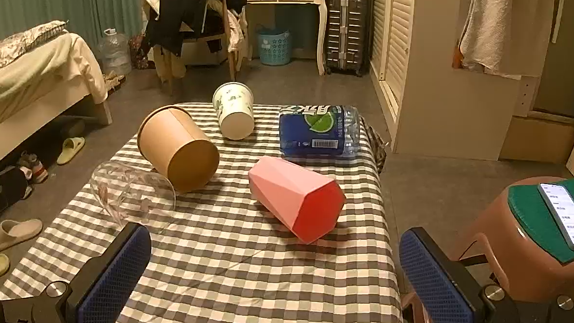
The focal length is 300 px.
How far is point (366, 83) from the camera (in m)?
2.200
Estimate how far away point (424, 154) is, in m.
1.336
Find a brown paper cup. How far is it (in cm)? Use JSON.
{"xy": [170, 139], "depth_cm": 33.8}
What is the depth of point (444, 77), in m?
1.122
